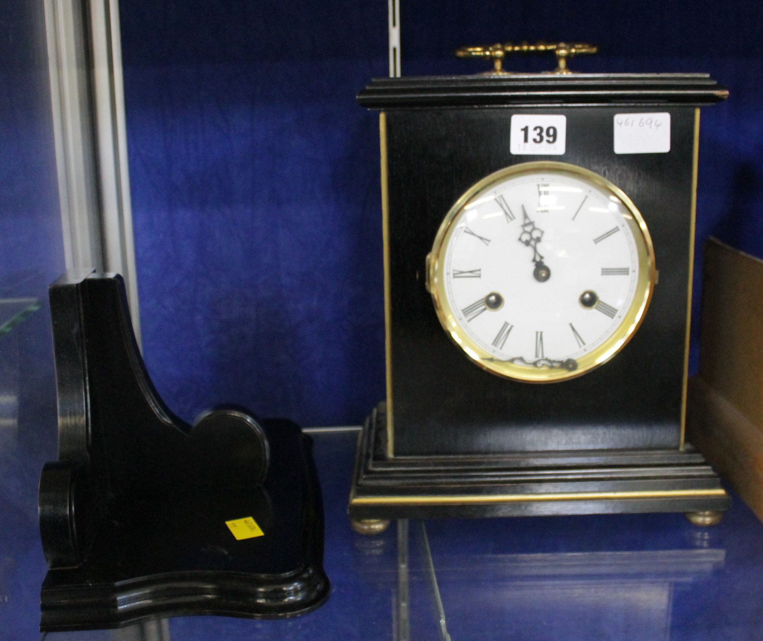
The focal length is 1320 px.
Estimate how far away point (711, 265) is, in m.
0.959
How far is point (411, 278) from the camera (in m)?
0.815
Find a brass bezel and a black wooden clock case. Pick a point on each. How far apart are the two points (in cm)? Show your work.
Brass bezel: at (588, 357), depth ≈ 82.4 cm
Black wooden clock case: at (490, 413), depth ≈ 83.1 cm
Difference across the image ≈ 7.0 cm
Depth difference = 83.1 − 82.4 = 0.7 cm
Distance = √(difference across the image² + depth difference²) = √(7.0² + 0.7²) = 7.0 cm
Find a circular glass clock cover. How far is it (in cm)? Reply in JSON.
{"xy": [542, 272], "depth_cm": 80.6}
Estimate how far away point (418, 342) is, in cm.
82.3
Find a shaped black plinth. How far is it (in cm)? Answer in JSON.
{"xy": [525, 482], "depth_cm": 81.3}
